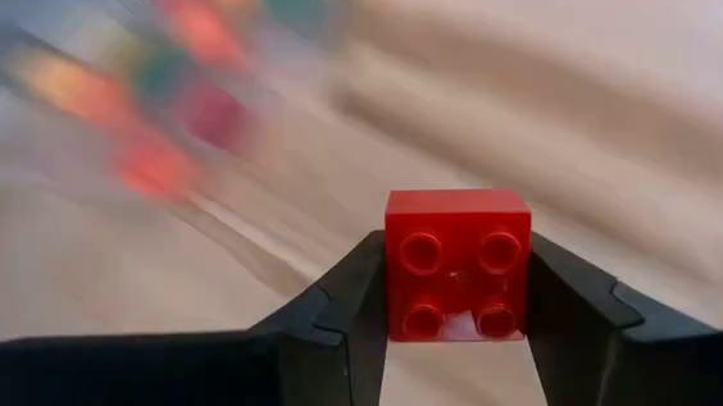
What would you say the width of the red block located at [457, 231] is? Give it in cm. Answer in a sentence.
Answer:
My estimate is 3.0 cm.
